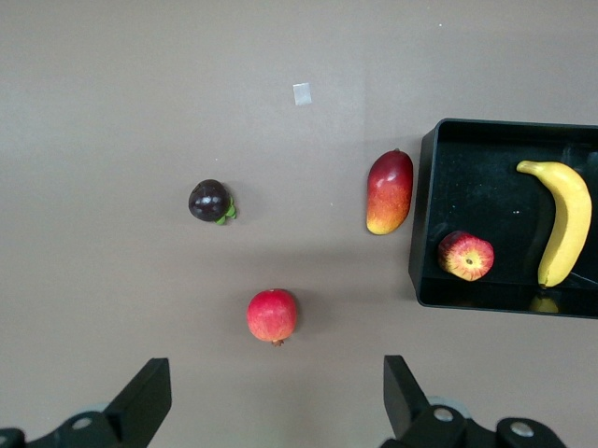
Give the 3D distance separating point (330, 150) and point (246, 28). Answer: 0.214 m
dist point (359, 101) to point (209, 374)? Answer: 0.512 m
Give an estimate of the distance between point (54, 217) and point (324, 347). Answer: 0.496 m
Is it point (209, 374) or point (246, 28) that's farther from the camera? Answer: Point (209, 374)
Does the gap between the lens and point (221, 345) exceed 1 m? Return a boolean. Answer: False
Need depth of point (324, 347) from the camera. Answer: 0.600 m
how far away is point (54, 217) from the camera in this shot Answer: 0.594 m
